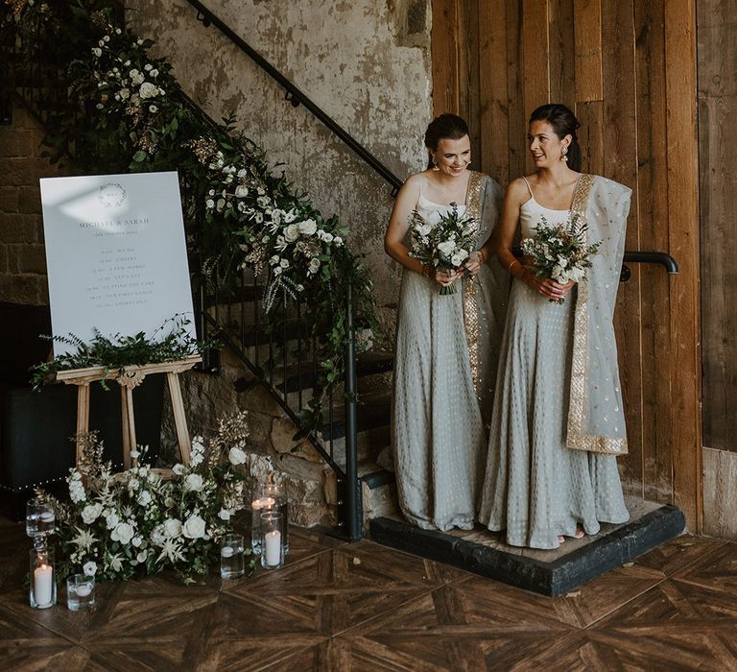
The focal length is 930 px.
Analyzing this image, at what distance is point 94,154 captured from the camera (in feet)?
16.6

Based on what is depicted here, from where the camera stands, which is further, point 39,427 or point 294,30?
point 294,30

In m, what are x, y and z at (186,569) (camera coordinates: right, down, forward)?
(-0.70, 0.89, 3.55)

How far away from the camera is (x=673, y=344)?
3.85 meters

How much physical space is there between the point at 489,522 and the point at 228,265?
1.64m

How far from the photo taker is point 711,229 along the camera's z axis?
3.72 meters

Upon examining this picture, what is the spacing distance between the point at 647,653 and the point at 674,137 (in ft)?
6.62

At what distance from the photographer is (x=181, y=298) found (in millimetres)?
3848

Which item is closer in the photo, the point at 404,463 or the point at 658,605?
the point at 658,605

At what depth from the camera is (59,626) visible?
311 cm

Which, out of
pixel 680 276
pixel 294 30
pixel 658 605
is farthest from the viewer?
pixel 294 30

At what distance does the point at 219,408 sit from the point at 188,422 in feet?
0.97

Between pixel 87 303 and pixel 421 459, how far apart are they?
148cm

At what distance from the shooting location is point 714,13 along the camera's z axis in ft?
11.8

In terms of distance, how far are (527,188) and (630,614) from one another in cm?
162

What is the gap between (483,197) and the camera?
3768 millimetres

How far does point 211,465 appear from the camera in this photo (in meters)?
3.73

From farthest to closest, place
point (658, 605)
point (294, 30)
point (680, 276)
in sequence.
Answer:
1. point (294, 30)
2. point (680, 276)
3. point (658, 605)

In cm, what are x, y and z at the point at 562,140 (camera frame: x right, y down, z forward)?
(74, -74, 353)

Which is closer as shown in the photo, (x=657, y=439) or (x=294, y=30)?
(x=657, y=439)

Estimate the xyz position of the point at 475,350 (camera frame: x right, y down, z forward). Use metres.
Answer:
(0.44, 0.06, 3.85)

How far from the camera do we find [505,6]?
4.22 metres

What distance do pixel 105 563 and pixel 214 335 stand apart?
1318 mm
